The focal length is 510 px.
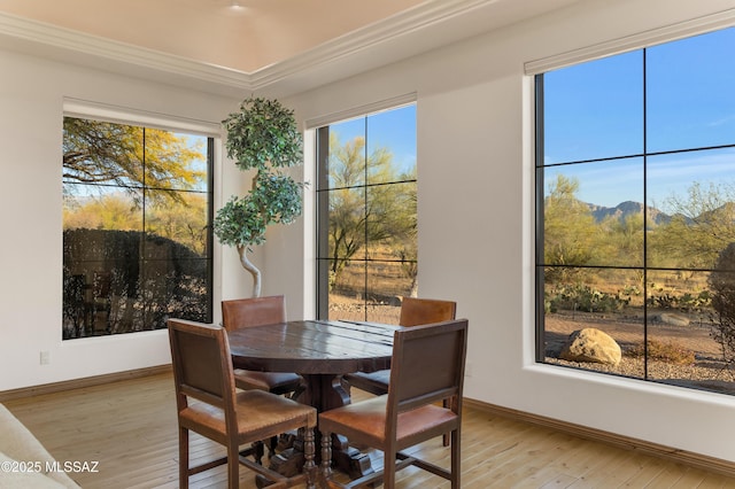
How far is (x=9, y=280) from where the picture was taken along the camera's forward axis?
4.14 metres

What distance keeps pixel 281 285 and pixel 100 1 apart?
10.1 ft

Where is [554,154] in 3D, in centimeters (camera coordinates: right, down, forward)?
(133, -64, 364)

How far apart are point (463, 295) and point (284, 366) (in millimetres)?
1991

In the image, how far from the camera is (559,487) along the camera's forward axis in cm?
260

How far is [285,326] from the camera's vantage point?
3299 millimetres

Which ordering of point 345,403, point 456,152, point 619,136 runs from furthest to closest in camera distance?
1. point 456,152
2. point 619,136
3. point 345,403

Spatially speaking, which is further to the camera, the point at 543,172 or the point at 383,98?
the point at 383,98

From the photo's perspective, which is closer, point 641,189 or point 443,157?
point 641,189

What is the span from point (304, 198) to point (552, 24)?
9.37 feet

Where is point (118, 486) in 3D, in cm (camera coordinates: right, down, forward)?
(-128, 124, 262)

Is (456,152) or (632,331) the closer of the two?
(632,331)

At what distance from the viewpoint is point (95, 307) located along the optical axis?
473 cm

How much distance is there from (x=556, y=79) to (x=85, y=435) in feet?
13.2

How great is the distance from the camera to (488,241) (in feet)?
12.5

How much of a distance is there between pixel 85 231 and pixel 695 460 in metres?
4.97

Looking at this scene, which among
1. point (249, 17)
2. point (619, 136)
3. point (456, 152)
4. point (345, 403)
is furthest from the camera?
point (249, 17)

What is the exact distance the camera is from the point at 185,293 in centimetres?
537

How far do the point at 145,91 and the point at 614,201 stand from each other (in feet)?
13.9

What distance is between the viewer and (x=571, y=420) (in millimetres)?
3348

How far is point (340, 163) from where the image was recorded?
5.20 metres

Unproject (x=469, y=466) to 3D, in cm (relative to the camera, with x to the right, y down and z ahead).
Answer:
(57, 124, 285)

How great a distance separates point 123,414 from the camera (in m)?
3.77
